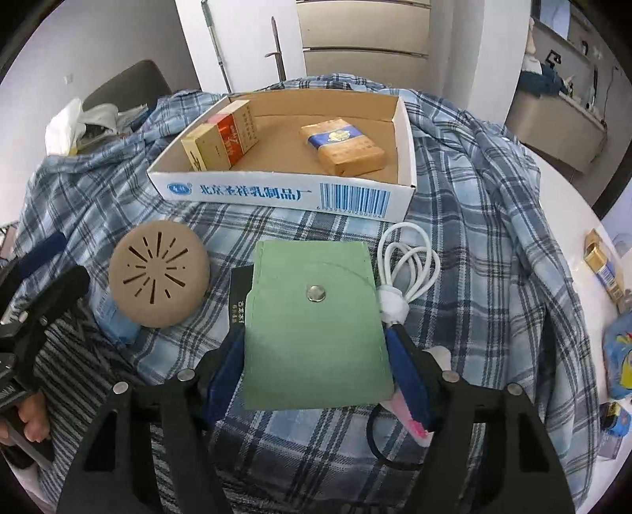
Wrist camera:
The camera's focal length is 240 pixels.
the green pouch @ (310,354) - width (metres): 0.07
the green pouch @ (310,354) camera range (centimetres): 11
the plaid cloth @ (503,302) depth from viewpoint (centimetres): 14
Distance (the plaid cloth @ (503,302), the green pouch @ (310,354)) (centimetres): 15
